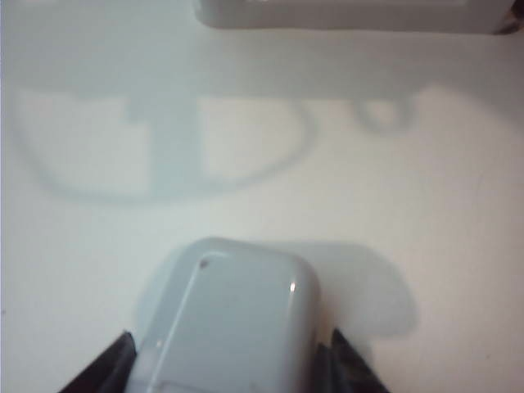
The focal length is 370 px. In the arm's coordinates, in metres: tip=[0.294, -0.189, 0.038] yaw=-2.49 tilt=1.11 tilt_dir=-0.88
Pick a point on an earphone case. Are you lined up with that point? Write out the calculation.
Earphone case: at (233, 316)
Where the gripper would land if it went straight down: (232, 346)
Offset right in the picture ≈ 0.001 m
Offset up in the picture ≈ 0.005 m
Picture right, in the arm's axes = (cos(yaw), sin(yaw)) = (cos(-2.49), sin(-2.49)) = (-0.795, -0.606)
Picture up, in the arm's axes = (-sin(yaw), cos(yaw)) = (0.606, -0.795)
Move = offset right * picture right + offset up * picture up = 0.001 * (-0.795, -0.606) + 0.005 * (0.606, -0.795) = (0.002, -0.005) m
Target = tip + move = (0.294, -0.189) + (0.002, -0.005) = (0.296, -0.194) m
Length of the move = sqrt(0.002^2 + (-0.005)^2) = 0.005 m
Lined up (within 0.02 m)? 0.005 < 0.02, so yes
